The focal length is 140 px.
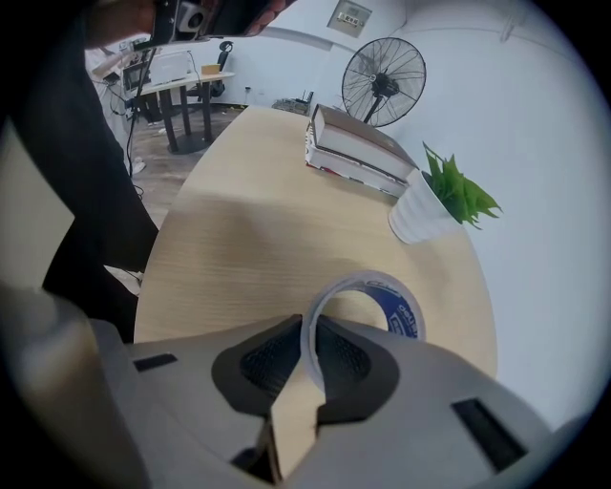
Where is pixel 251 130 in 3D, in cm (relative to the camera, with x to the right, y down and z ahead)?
(-12.5, -25.0, 25.8)

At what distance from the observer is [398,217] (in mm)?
232

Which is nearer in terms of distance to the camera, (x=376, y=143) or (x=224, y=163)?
(x=224, y=163)

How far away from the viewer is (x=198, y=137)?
106.6 centimetres

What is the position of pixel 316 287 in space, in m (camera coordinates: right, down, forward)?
(0.009, 0.048, 0.157)

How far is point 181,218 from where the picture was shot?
135 millimetres

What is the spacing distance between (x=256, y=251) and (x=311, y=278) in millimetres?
68

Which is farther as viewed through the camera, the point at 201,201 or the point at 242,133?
the point at 242,133

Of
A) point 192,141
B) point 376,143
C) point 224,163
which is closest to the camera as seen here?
point 224,163

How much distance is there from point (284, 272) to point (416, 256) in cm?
26.1

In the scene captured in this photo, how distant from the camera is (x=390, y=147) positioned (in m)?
0.25

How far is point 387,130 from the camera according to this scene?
112.0 centimetres

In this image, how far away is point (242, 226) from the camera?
0.519ft

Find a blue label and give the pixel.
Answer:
[404, 312]

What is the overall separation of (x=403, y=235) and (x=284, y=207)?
0.21 metres

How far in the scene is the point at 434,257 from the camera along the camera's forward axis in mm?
277

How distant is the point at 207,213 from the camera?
14.9cm

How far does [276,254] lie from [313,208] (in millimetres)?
91
